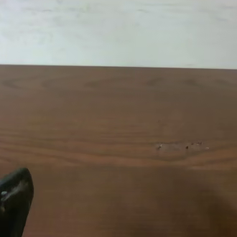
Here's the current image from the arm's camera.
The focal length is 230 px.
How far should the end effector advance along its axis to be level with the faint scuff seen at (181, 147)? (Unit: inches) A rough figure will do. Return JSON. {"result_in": 9}
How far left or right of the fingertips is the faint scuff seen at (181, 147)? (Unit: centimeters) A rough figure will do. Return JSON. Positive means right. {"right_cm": 5}
